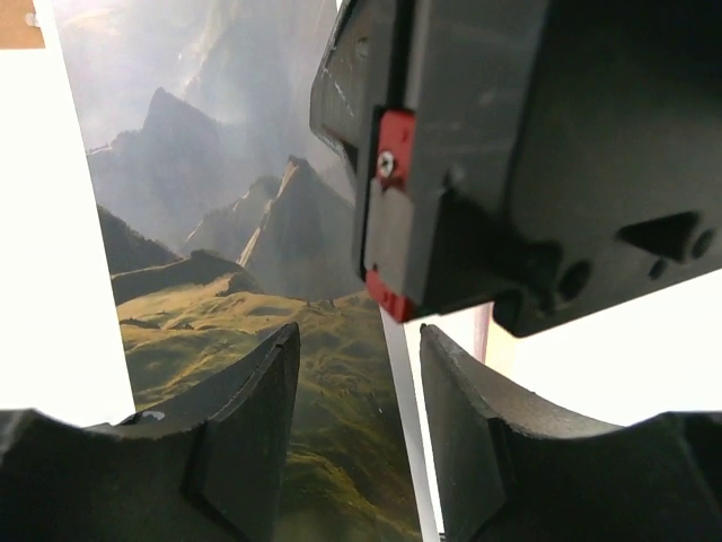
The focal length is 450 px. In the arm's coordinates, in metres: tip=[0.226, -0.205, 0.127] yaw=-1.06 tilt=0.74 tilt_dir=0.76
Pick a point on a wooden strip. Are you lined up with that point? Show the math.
Wooden strip: pixel (18, 34)
Going straight down, the gripper lands at: (407, 270)
Offset right in the image ≈ -0.278 m
Offset up in the image ≈ 0.157 m
Image right, in the arm's axes = (cos(yaw), sin(yaw)) = (cos(-1.06), sin(-1.06)) = (0.489, -0.872)
Image up, in the arm's axes = (-sin(yaw), cos(yaw)) = (0.872, 0.489)
Move = offset right · image right + offset up · image up = -0.278 · (0.489, -0.872) + 0.157 · (0.872, 0.489) = (0.001, 0.319) m
New position = tip + move = (0.226, -0.205) + (0.001, 0.319) = (0.227, 0.114) m
Distance to move = √(0.001² + 0.319²) = 0.319 m
Lined up (within 0.02 m)? 0.319 ≥ 0.02, so no
